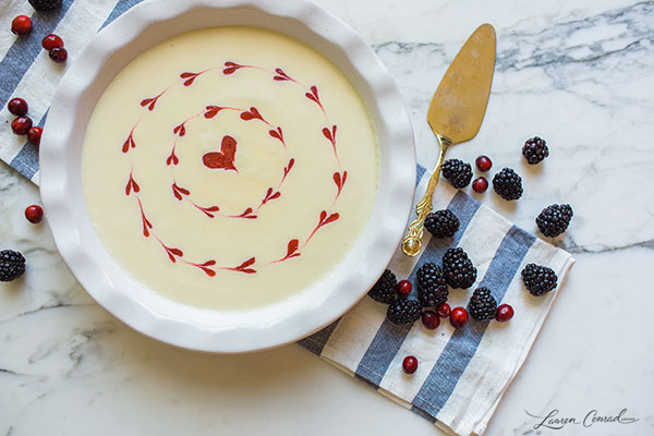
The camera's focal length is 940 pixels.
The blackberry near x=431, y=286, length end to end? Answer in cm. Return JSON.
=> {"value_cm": 3.2}
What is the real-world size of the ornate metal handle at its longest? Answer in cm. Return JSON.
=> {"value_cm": 9.4}
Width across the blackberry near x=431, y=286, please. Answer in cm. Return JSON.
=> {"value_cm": 2.1}
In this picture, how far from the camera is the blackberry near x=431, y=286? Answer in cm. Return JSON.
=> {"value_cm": 70.7}
